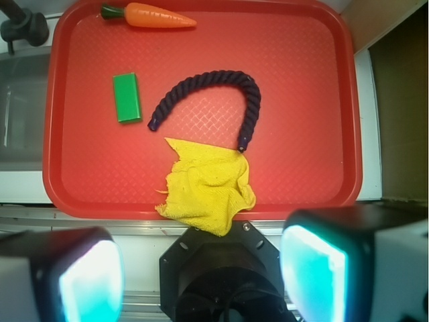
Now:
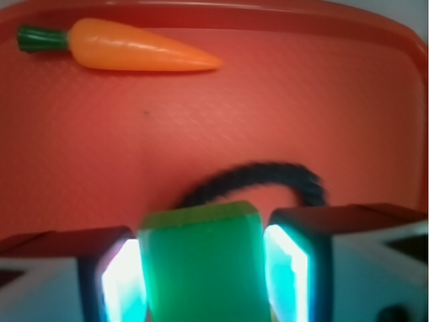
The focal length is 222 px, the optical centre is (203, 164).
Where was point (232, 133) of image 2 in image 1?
[203, 59]
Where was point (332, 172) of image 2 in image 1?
[266, 84]
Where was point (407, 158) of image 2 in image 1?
[323, 80]
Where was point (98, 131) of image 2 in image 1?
[133, 56]
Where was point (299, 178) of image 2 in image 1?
[241, 79]
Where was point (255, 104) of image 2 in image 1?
[216, 45]
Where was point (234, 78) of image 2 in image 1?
[204, 32]
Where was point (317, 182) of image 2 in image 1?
[253, 83]
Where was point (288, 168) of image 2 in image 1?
[233, 73]
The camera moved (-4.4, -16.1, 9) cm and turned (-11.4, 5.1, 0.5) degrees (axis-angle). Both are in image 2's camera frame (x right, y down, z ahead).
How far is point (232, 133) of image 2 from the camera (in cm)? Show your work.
Match in image 1: (203, 59)
Lens distortion: small
Corrected for the turn = (203, 59) rotated by (11.4, -5.1, -0.5) degrees = (181, -2)
Parallax in y = -2 - 133 = -135 px
Pixels from centre = -2 - 164 = -166 px
Depth = (focal length * move down - pixels from centre * move ahead) / parallax = (222 * (-16.1) - (-166) * 9) / (-135) = (-3574.2 - (-1494)) / (-135) = -2080.2 / (-135) = 15.4 cm
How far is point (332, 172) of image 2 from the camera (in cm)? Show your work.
Match in image 1: (266, 84)
Lens distortion: small
Corrected for the turn = (266, 84) rotated by (11.4, -5.1, -0.5) degrees = (249, 31)
Parallax in y = 31 - 172 = -141 px
Pixels from centre = 31 - 164 = -133 px
Depth = (focal length * move down - pixels from centre * move ahead) / parallax = (222 * (-16.1) - (-133) * 9) / (-141) = (-3574.2 - (-1197)) / (-141) = -2377.2 / (-141) = 16.9 cm
